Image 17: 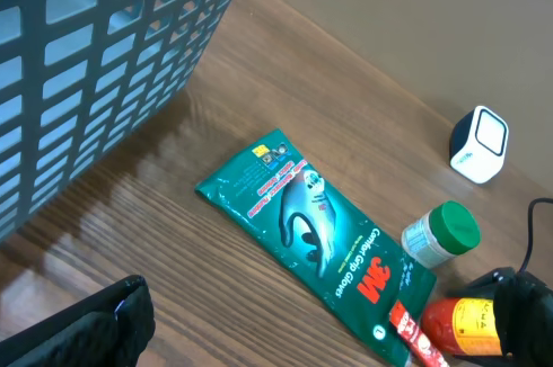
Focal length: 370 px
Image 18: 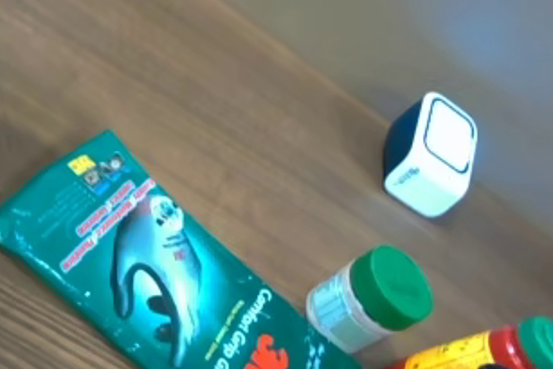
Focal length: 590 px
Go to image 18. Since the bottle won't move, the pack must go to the right in the image to meet it.
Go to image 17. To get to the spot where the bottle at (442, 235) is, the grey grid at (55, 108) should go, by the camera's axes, 11.5 inches to the right, 4.7 inches down and 9.4 inches forward.
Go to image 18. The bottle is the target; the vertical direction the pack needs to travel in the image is down.
